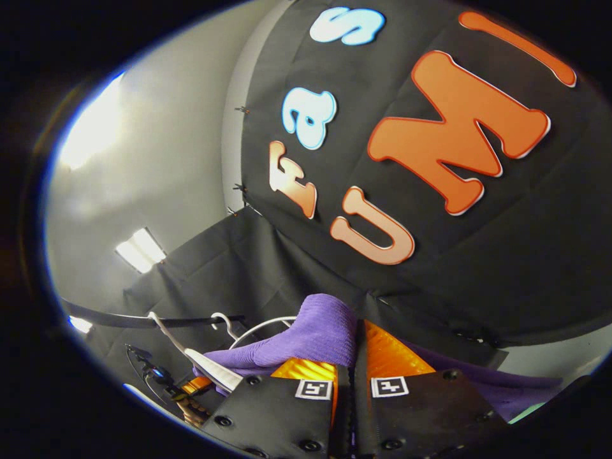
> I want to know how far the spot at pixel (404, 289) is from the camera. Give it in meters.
0.750 meters
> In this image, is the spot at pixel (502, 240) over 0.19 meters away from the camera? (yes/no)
yes
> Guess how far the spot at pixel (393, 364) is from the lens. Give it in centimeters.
7.5 centimeters
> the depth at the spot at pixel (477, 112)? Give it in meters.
0.229 meters
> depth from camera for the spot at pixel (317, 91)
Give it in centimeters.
51.4 centimeters
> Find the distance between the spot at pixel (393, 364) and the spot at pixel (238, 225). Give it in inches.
58.1 inches
